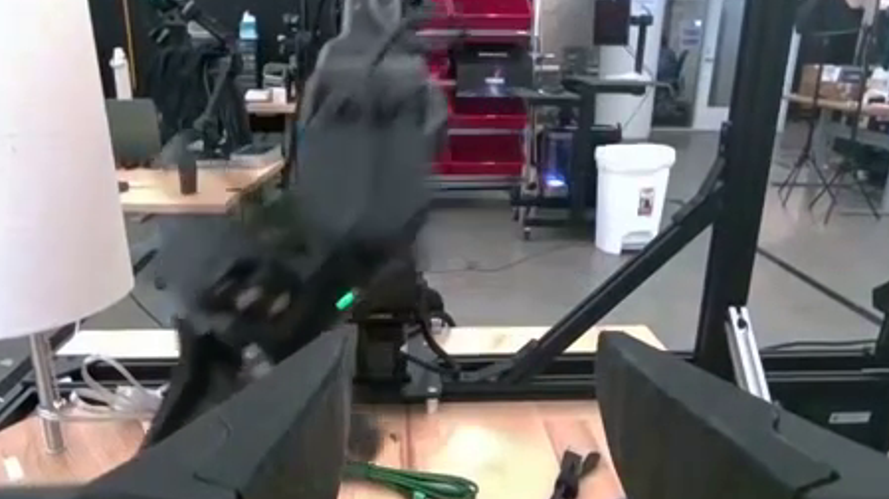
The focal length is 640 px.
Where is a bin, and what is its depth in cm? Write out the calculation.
Pixel: (634, 165)
Edge pixels: (597, 199), (665, 198)
Span in pixels = √((665 - 597)² + (199 - 198)²) = 68 px
Real span ≈ 37.2 cm
Depth = focal length × real span / span in pixels = 640 × 37.2 / 68 = 350.1 cm
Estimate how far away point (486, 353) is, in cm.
75.5
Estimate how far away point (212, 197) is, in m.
1.830
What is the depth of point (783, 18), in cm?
58.0
